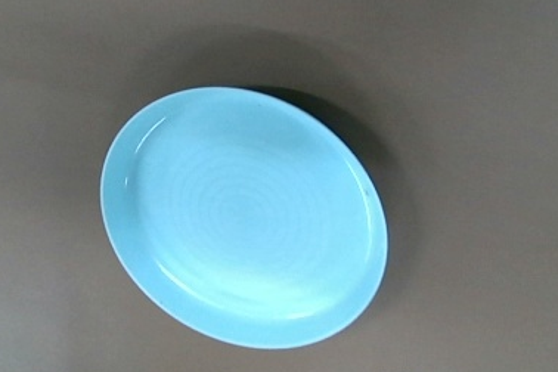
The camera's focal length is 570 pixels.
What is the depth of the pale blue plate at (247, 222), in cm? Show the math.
Real size ≈ 18.4 cm
Edge pixels: (109, 150), (378, 285)
Apparent size = √((378 - 109)² + (285 - 150)²) = 301 px
Depth = focal length × real size / apparent size = 570 × 18.4 / 301 = 34.8 cm
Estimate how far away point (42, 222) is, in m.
0.422
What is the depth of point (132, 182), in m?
0.374
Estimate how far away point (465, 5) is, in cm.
26.8
